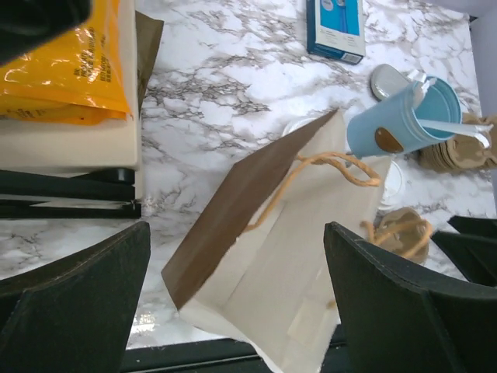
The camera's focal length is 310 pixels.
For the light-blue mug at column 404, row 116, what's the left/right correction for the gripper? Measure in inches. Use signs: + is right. +9.5
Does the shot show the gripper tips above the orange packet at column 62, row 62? No
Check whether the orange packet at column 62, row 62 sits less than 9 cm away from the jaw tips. No
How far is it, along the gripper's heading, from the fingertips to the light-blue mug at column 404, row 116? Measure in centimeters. 29.9
